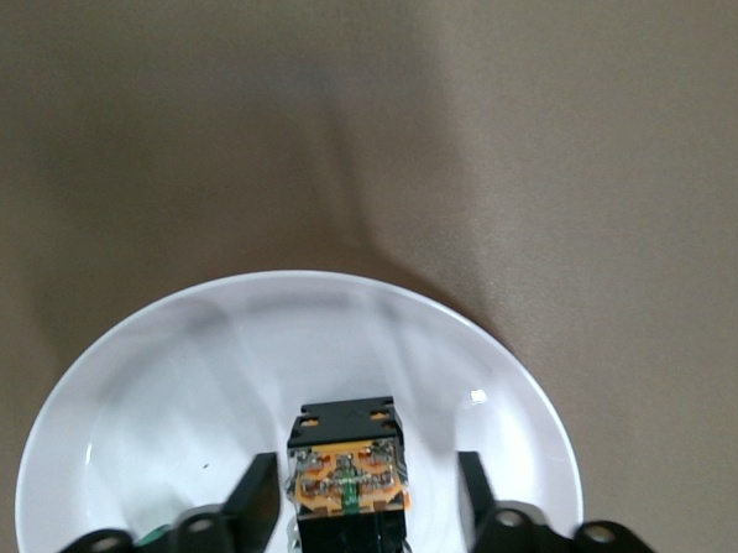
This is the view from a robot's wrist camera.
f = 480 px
Report the glossy round pinkish-white dish @ [160, 396]'s offset above or below the gripper's aim line in the gripper's frame. Use meters. Digits only. Count up as positive. 0.029
Is the orange switch @ [350, 476] less than 0.039 metres from where the fingers end? Return a boolean. True
Exercise: find the lateral displacement from the fingertips to the glossy round pinkish-white dish @ [160, 396]. Use meters. Digits only. Positive means right. -0.067
